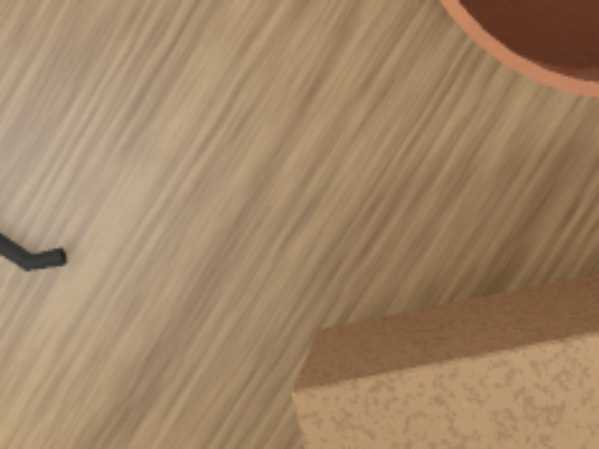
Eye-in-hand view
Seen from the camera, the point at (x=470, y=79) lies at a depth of 14.0 inches.
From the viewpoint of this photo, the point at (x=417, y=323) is 13.8 inches away.
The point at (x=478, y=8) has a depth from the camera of 13.7 inches.
